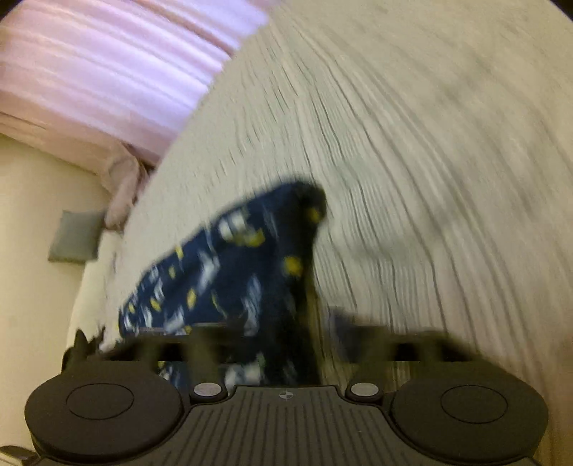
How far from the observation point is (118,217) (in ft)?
4.637

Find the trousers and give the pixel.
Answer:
(229, 272)

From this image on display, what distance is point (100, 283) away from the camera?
1.237 m

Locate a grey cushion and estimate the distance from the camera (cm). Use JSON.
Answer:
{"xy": [75, 237], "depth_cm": 133.1}
